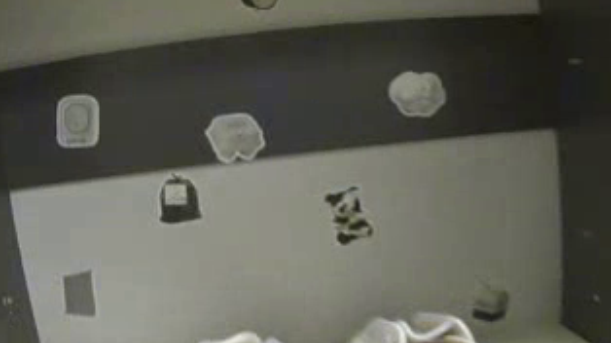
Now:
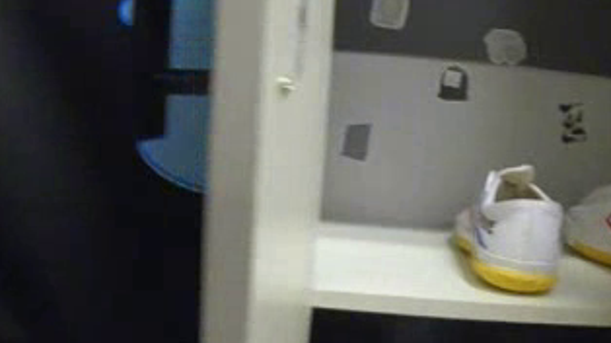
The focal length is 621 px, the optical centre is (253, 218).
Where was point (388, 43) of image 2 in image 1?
[85, 167]
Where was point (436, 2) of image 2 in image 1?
[137, 98]
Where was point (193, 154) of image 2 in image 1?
out of view
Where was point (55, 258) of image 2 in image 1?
out of view
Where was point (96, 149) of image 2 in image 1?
out of view
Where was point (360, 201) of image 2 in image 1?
out of view
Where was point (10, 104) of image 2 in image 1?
out of view
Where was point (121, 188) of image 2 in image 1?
out of view
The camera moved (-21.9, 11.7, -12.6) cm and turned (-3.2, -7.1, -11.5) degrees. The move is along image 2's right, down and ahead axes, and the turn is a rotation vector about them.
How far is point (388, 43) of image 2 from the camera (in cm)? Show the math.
Same point in image 1: (85, 167)
Lens distortion: too large to triangulate
Depth by eye ≈ 66.5 cm
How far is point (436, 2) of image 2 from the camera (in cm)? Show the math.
Same point in image 1: (137, 98)
Lens distortion: too large to triangulate
Depth by eye ≈ 64.6 cm
